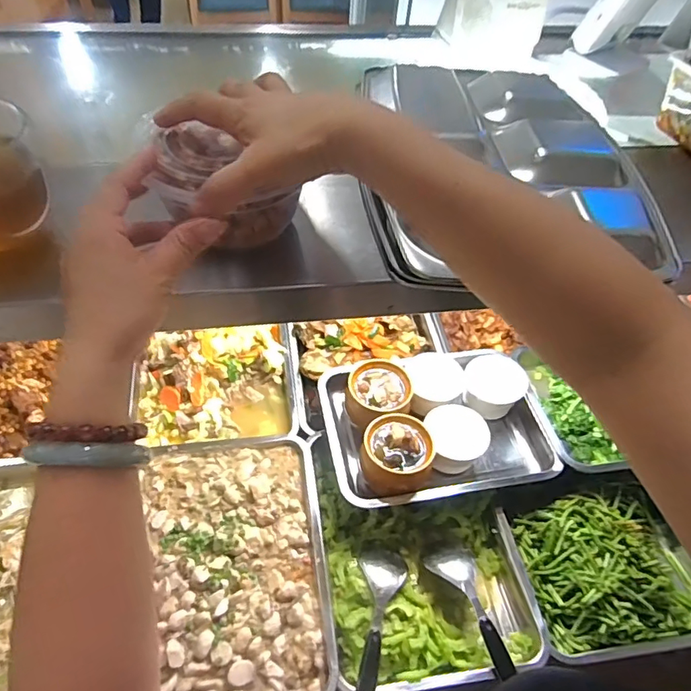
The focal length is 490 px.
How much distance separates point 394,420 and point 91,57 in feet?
2.127

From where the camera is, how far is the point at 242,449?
78.0 centimetres

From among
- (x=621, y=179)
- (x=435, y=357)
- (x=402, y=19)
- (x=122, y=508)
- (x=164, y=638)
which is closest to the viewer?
(x=122, y=508)

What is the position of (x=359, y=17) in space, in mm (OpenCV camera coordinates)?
(46, -1331, 2213)

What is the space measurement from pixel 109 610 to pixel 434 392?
0.636 meters

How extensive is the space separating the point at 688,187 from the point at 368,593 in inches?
24.08

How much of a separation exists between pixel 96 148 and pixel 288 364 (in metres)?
0.445

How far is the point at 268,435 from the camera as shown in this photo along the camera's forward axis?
0.810 metres

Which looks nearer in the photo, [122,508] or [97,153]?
[122,508]

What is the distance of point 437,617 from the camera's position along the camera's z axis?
65.7cm

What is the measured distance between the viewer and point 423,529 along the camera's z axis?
76.2cm

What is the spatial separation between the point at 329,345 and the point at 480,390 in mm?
300

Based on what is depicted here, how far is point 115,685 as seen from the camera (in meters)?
0.259

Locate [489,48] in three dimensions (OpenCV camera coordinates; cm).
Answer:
(18.5, -38.1, 70.4)

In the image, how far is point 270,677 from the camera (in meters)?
0.561

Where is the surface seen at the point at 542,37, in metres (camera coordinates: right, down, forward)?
(0.259, -0.402, 0.723)

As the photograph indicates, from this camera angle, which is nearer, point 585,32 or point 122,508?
point 122,508

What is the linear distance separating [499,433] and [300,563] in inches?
15.32

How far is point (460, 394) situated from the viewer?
2.722ft

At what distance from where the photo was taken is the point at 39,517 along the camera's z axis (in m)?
0.269

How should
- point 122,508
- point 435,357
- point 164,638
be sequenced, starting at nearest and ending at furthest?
point 122,508 < point 164,638 < point 435,357

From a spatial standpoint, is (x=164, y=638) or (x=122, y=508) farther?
(x=164, y=638)

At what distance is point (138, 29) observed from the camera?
0.701 metres
